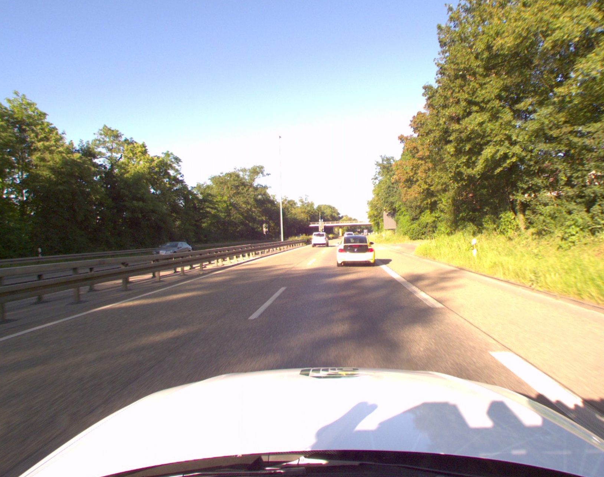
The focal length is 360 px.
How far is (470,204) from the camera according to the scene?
2397 centimetres

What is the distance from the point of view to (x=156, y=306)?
8.28 metres

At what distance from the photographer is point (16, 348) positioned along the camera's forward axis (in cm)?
541

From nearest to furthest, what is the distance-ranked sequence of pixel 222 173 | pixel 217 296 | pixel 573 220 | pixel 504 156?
pixel 217 296 < pixel 573 220 < pixel 504 156 < pixel 222 173

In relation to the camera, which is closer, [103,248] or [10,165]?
[10,165]

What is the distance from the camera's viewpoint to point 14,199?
30707 mm

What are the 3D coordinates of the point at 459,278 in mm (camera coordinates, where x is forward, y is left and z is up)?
(11645, -5242, -1310)

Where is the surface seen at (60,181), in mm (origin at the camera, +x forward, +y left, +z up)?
(29271, 18740, 4436)

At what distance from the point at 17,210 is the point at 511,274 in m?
35.1

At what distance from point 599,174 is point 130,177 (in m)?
43.0

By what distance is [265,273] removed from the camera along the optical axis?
1494 cm

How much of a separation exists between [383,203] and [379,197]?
5.41 m

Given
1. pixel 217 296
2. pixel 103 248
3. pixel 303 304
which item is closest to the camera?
pixel 303 304

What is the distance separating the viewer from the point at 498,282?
10.6 meters

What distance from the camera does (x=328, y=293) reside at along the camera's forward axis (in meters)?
9.42

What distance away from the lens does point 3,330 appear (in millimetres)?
6606

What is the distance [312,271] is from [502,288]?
7603 mm

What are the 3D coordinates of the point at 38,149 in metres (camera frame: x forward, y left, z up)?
(29.06, 20.24, 6.84)

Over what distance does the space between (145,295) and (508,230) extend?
643 inches

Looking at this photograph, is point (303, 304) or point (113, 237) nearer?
point (303, 304)

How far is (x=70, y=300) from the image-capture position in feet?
34.1

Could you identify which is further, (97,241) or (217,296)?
(97,241)

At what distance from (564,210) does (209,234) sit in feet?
185
